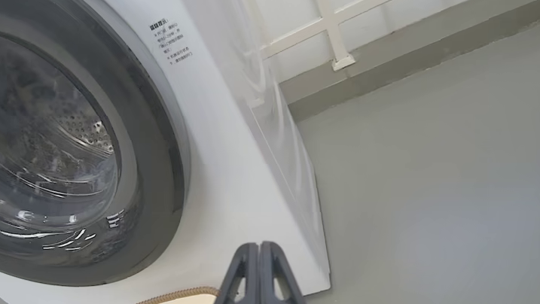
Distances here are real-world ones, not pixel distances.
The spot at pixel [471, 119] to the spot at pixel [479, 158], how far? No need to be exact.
16 cm

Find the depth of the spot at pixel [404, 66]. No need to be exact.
120 cm

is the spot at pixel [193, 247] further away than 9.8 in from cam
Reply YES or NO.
YES

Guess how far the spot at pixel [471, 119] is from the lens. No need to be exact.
88 cm

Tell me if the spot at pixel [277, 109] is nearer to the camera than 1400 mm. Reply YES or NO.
YES

